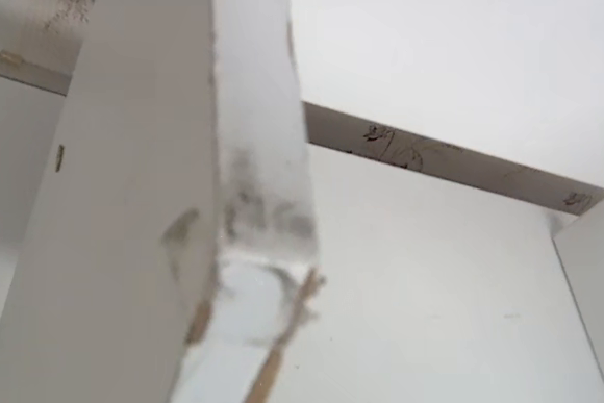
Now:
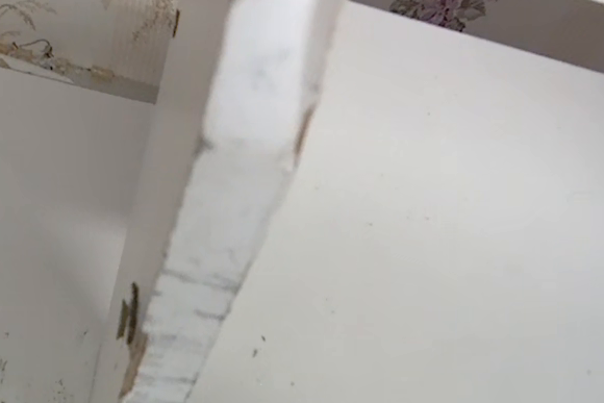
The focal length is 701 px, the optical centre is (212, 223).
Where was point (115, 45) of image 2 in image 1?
[25, 32]
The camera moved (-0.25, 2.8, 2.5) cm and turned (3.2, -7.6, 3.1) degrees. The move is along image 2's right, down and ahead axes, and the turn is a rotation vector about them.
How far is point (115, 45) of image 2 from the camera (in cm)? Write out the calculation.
In image 1: (25, 32)
Lens distortion: small, but non-square pixels can throw off triangulation
Depth by eye ≈ 55.1 cm
